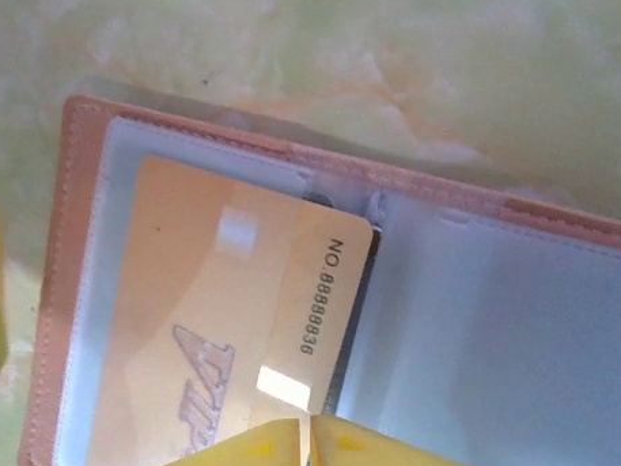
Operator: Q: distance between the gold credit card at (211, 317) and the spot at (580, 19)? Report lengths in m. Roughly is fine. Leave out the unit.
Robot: 0.10
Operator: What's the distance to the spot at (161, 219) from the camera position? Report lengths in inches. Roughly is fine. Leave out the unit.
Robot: 5
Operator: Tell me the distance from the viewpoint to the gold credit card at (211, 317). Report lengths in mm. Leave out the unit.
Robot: 123
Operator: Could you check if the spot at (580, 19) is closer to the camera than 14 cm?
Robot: yes
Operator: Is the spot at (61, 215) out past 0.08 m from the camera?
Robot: yes
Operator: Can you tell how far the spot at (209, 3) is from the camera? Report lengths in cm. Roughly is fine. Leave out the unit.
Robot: 12
